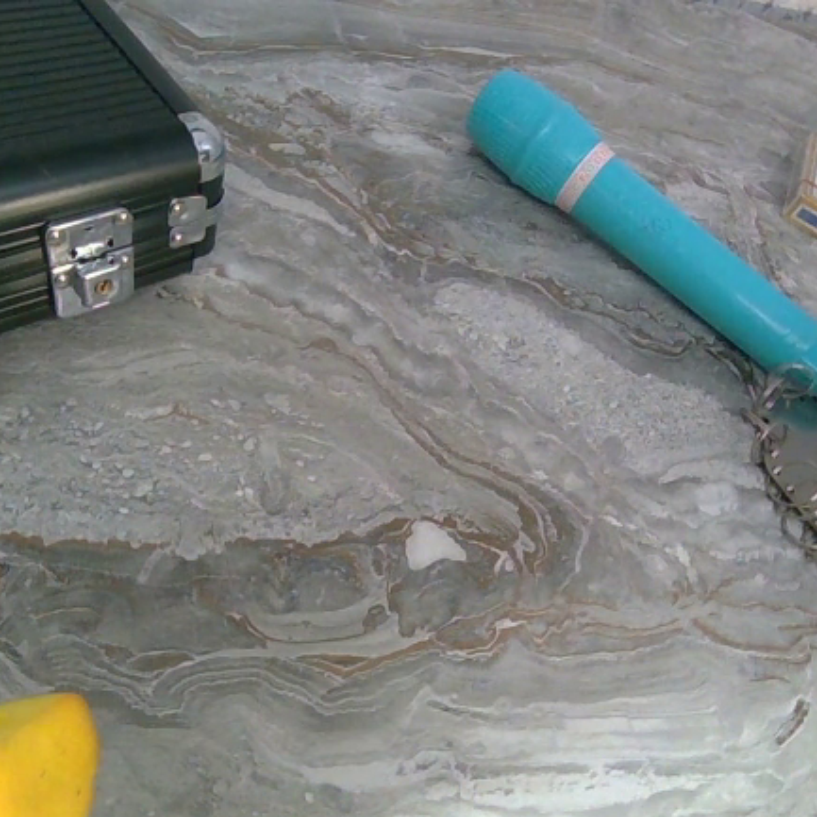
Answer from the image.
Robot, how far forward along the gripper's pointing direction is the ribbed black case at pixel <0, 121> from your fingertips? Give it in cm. 16.0cm
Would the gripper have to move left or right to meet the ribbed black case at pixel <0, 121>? left
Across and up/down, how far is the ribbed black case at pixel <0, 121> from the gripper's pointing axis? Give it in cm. 13.3cm left, 6.7cm up
